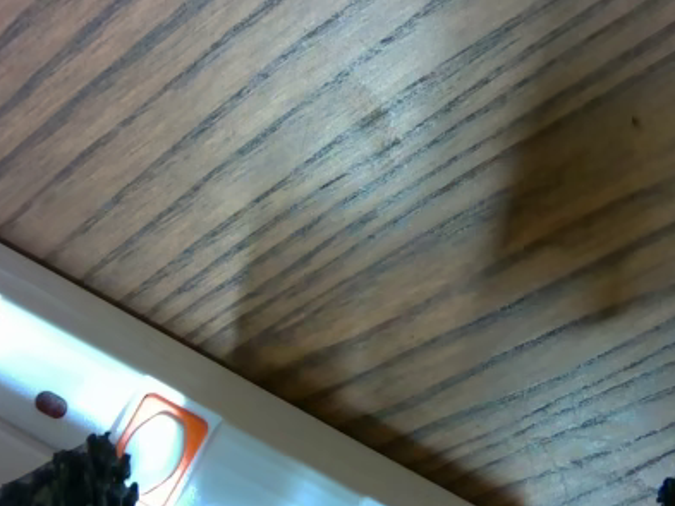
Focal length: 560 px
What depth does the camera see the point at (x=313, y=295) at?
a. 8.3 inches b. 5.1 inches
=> b
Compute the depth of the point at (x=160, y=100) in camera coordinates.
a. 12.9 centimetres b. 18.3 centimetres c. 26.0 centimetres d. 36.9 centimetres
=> a
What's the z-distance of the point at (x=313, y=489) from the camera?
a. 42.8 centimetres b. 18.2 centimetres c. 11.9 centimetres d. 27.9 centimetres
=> c
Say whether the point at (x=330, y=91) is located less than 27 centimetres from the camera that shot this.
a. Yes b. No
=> a
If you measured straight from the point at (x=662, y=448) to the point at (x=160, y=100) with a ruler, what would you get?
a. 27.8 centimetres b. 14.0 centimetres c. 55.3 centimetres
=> b
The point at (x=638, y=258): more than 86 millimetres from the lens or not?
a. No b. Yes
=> b
